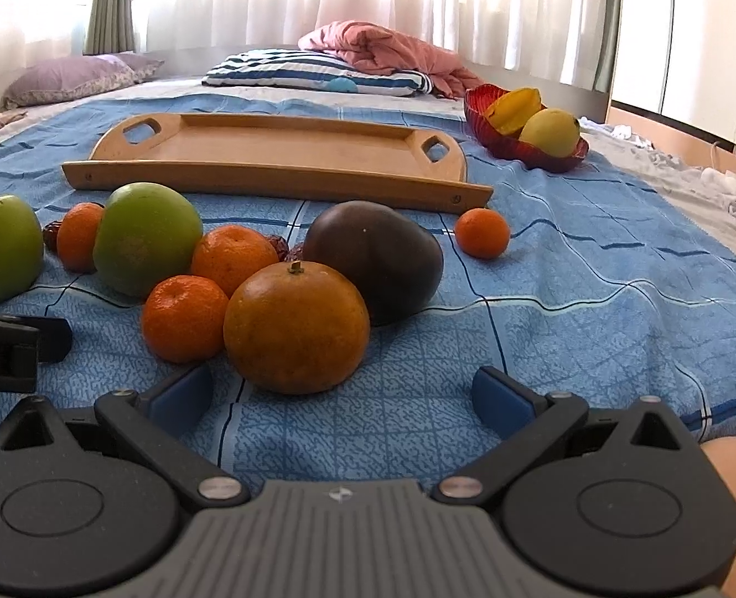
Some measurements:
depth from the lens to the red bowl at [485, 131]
about 55.1 centimeters
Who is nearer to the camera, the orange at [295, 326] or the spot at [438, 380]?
the orange at [295, 326]
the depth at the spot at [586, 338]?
about 18.2 centimeters
